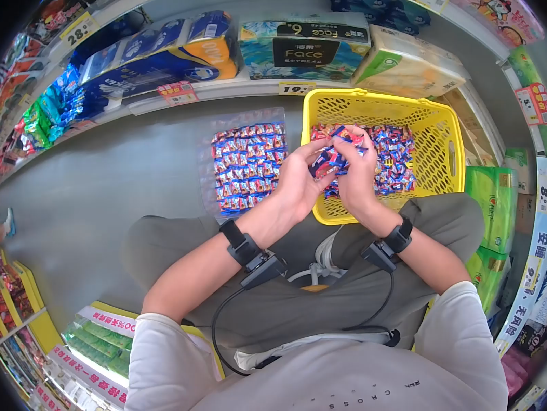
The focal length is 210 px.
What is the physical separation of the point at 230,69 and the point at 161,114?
36.9 centimetres

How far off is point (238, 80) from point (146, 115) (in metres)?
0.425

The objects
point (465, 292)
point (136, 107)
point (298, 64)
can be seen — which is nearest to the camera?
point (465, 292)

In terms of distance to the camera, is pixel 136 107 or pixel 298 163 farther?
pixel 136 107

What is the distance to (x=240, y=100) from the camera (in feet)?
1.918

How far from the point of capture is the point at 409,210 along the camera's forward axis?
1.233 ft

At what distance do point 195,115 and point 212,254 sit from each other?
21.87 inches

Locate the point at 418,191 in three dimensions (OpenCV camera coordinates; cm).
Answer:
(49.9, -5.2, 60.1)

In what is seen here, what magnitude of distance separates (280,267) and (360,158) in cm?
19.5

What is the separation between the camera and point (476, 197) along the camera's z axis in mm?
448

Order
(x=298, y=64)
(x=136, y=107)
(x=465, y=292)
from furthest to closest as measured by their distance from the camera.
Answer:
(x=136, y=107) > (x=298, y=64) > (x=465, y=292)

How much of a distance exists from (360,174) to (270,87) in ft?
1.289

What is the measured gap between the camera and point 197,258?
0.843 ft

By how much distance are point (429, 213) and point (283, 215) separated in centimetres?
29.3

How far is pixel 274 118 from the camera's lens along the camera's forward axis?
0.609m

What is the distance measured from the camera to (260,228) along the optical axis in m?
0.278

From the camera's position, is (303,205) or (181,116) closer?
(303,205)

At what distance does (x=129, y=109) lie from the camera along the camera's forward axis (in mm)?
533

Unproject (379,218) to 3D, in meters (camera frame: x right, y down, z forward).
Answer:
(0.160, 0.019, 0.287)

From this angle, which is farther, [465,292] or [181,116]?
[181,116]

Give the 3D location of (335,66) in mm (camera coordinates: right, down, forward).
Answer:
(142, -334, 406)

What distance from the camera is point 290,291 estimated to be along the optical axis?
0.416 meters

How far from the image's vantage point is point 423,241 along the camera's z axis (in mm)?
262
